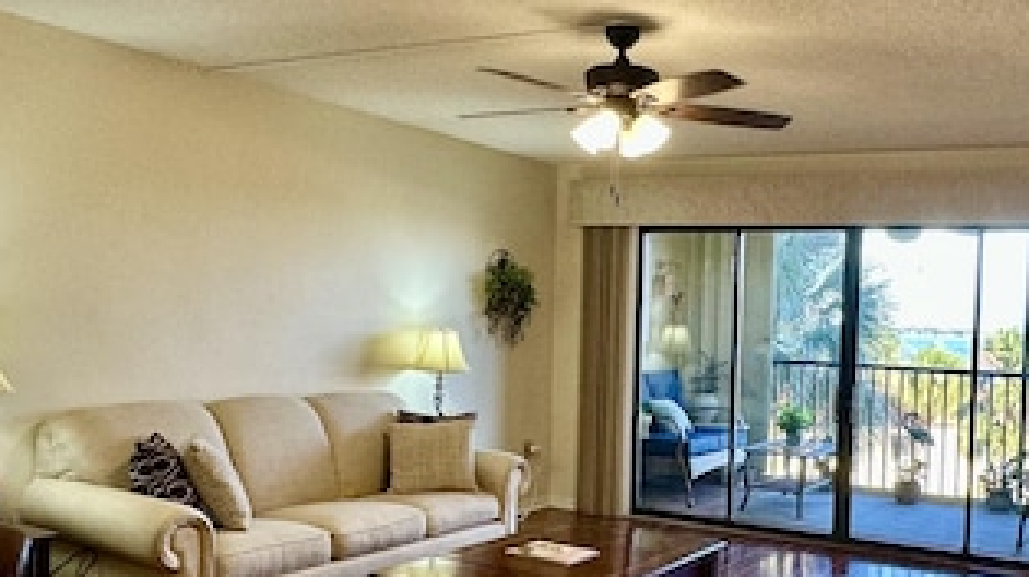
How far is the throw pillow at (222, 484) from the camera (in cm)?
406.2
